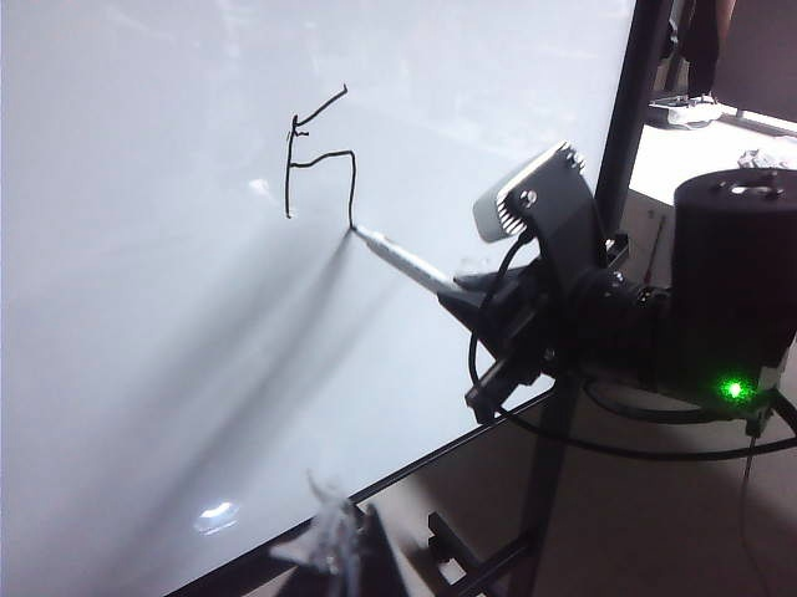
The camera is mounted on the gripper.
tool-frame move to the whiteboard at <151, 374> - 17.7 cm to the left; 16.4 cm down; 26.2 cm forward
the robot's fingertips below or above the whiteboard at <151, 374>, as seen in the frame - below
